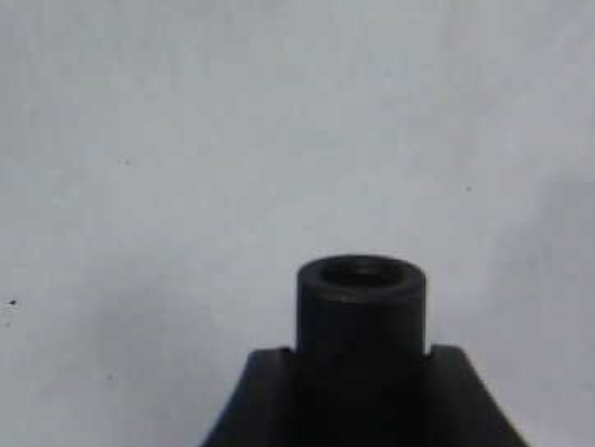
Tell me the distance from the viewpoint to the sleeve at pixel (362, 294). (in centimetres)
Approx. 10.9 cm.
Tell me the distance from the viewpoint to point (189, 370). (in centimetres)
Approx. 24.7 cm.
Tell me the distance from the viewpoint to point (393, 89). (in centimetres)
Approx. 23.4 cm.
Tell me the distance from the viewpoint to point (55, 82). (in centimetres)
Approx. 23.6 cm.
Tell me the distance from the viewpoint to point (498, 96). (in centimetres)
Approx. 23.3 cm.
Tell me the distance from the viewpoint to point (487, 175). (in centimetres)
Approx. 23.6 cm.
